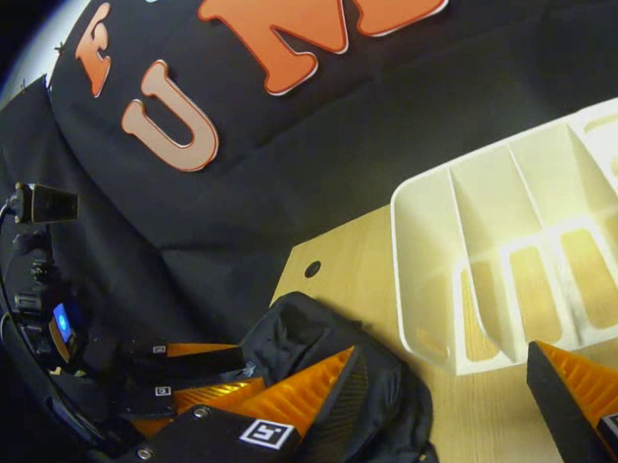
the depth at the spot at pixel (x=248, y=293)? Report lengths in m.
That's 1.035 m.
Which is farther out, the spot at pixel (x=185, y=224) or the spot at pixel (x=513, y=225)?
The spot at pixel (x=185, y=224) is more distant.
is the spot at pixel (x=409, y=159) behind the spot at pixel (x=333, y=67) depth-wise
yes
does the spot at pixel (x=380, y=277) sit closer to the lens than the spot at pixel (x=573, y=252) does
no
